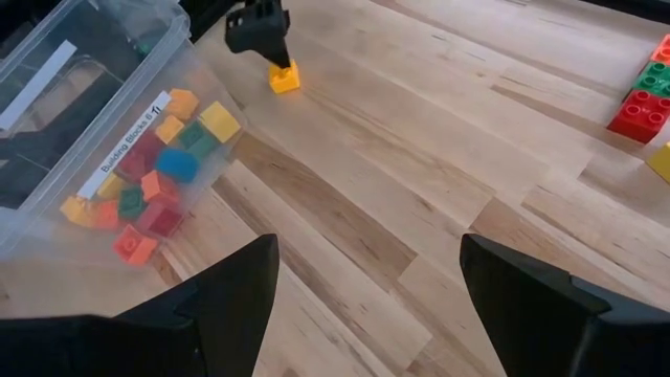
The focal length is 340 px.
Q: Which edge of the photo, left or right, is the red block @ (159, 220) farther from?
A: right
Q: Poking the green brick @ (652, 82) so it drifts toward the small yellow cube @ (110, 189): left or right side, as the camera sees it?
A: right
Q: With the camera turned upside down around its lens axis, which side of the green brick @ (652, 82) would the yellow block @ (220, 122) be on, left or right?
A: right
